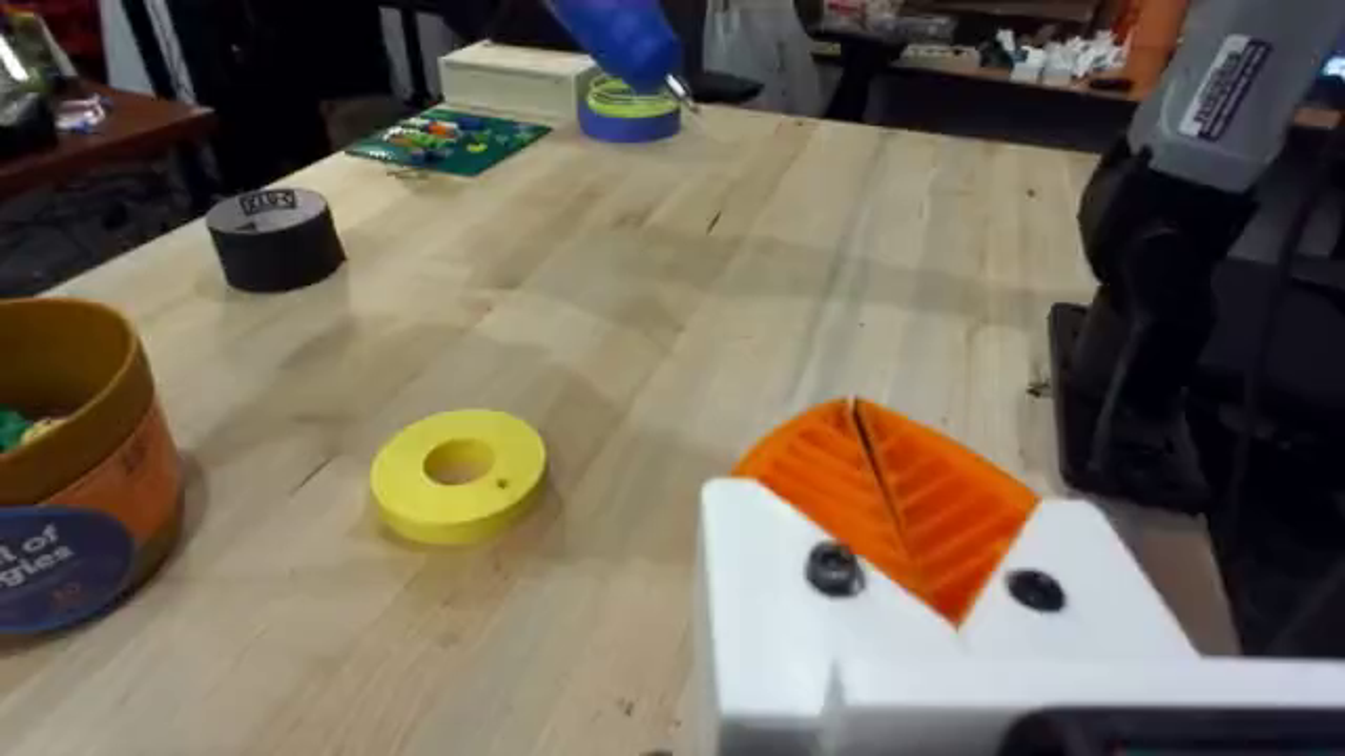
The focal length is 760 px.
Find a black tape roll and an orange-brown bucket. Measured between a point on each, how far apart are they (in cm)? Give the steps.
Black tape roll: at (274, 229), depth ≈ 55.8 cm
Orange-brown bucket: at (91, 479), depth ≈ 30.7 cm
Gap in the image plane ≈ 16.1 cm
Depth gap = 55.8 - 30.7 = 25.1 cm
Total distance = √(gap in the image plane² + depth gap²) = √(16.1² + 25.1²) = 29.8 cm
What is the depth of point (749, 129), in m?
0.911
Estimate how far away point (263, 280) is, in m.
0.568
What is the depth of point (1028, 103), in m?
1.751
